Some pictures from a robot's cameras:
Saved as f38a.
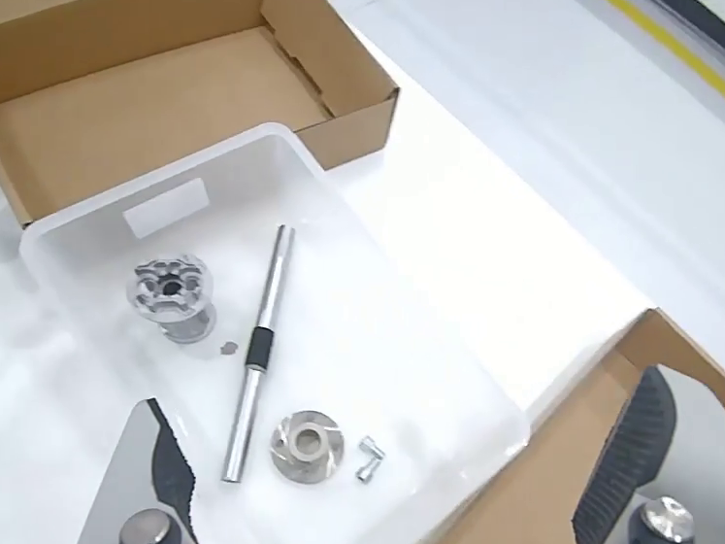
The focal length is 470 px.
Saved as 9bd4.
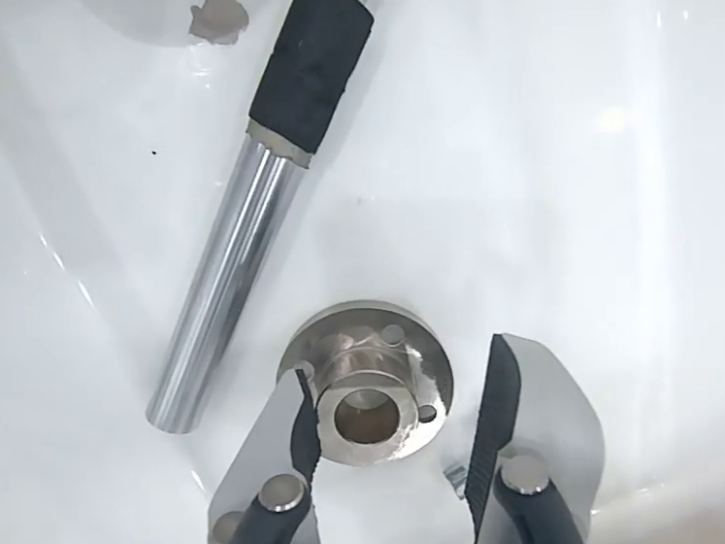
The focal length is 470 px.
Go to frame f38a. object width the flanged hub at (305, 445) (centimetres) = 5.4
